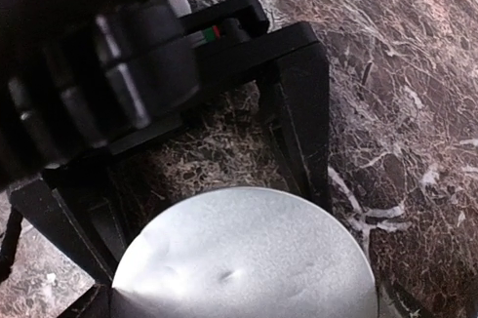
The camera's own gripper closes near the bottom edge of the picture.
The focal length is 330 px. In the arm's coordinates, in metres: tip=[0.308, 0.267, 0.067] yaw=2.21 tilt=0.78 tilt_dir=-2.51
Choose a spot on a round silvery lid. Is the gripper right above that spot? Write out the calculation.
Round silvery lid: at (245, 275)
Spot straight below the gripper: (242, 304)
Error right in the picture ~ 0.001 m
Error up in the picture ~ 0.009 m
Picture right, in the arm's axes = (cos(yaw), sin(yaw)) = (cos(2.21), sin(2.21)) = (-0.597, 0.803)
Picture up, in the arm's axes = (-sin(yaw), cos(yaw)) = (-0.803, -0.597)
Move = error right * picture right + error up * picture up = 0.001 * (-0.597, 0.803) + 0.009 * (-0.803, -0.597) = (-0.008, -0.005) m
Target = tip + move = (0.308, 0.267) + (-0.008, -0.005) = (0.300, 0.262) m
Distance to move = sqrt((-0.008)**2 + (-0.005)**2) = 0.009 m
Lined up (within 0.02 m)? 0.009 < 0.02, so yes
